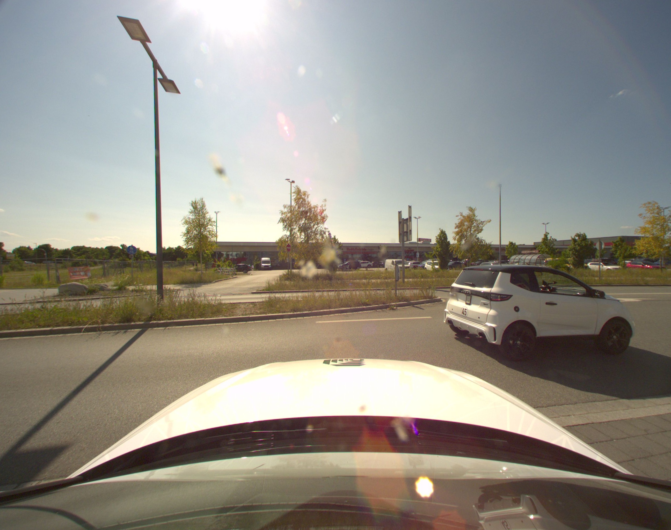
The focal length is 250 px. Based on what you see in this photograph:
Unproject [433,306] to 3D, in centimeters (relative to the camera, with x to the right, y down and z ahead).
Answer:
(169, 77, 454)

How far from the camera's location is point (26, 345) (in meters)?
4.72

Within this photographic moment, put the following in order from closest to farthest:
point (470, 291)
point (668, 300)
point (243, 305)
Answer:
point (470, 291) → point (243, 305) → point (668, 300)

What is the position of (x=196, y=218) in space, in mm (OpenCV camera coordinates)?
(-11731, -3617, 20533)

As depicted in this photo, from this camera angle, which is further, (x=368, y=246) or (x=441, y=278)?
(x=368, y=246)

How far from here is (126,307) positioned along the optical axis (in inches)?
239

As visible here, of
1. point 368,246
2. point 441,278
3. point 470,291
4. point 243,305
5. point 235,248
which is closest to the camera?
point 470,291

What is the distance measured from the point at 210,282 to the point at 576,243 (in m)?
39.2

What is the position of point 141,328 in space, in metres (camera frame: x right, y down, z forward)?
(-4.56, 1.48, 5.78)

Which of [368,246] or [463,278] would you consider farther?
[368,246]

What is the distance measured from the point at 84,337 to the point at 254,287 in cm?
986

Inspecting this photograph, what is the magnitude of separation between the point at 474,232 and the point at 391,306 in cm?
1873

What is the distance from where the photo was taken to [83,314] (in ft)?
21.0

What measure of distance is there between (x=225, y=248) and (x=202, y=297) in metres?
59.6

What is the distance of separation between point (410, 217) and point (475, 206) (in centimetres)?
1129

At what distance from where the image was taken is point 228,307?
7.70m

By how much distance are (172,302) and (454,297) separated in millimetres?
6601

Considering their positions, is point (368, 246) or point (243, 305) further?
point (368, 246)

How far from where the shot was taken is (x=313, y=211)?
2115cm

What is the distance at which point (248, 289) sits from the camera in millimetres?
13872

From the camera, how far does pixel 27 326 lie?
561 cm

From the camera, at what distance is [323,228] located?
21.4m

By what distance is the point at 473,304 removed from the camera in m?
3.86
